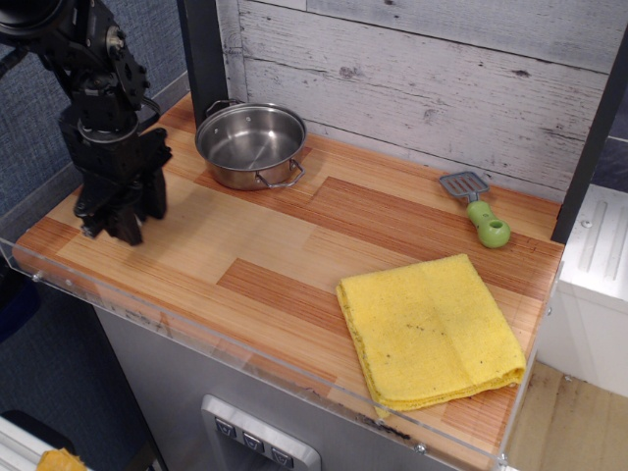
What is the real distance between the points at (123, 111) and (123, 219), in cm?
8.6
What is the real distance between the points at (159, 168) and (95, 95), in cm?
9.7
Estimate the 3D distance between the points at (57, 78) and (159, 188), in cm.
12.5
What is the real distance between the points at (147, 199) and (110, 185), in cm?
6.0
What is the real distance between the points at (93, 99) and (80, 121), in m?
0.034
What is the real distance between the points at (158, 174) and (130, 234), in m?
0.052
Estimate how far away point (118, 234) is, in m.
0.481
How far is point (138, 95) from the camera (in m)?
0.404
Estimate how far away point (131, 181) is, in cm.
44.1
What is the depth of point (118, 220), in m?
0.444
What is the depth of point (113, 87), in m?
0.381
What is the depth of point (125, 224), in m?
0.450
